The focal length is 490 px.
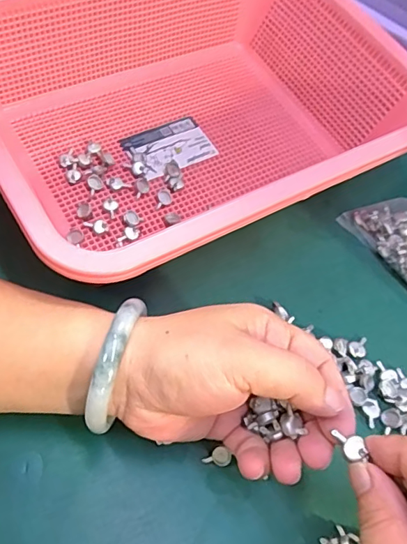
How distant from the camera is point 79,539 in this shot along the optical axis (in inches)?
9.60

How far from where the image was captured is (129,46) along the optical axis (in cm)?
39.3

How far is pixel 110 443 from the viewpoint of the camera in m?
0.272

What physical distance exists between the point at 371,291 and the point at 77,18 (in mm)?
291

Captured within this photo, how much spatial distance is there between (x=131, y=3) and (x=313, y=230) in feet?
0.731

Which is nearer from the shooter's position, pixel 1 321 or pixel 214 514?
pixel 1 321

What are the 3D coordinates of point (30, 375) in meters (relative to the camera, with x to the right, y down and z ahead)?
(-0.083, 0.050, 0.225)

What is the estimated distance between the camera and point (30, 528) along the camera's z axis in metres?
0.241

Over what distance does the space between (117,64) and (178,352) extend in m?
0.284

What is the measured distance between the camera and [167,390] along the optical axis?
21.3 centimetres

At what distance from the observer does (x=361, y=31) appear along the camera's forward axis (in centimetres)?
38.6

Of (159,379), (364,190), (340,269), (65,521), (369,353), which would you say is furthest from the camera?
(364,190)

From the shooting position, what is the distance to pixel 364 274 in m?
0.371

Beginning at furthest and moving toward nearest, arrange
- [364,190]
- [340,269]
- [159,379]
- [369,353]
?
[364,190], [340,269], [369,353], [159,379]

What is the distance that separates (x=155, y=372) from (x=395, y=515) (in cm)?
10.9

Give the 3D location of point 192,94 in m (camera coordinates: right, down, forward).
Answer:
(-0.011, -0.152, 0.420)

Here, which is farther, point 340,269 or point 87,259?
point 340,269

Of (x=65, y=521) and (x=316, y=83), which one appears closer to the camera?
(x=65, y=521)

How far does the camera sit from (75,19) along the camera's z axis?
0.348 m

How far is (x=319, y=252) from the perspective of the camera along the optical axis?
374 mm

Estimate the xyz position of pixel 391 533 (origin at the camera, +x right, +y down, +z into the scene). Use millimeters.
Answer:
(71, 100, 199)

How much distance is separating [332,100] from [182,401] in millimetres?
307

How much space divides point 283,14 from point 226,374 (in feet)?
1.123
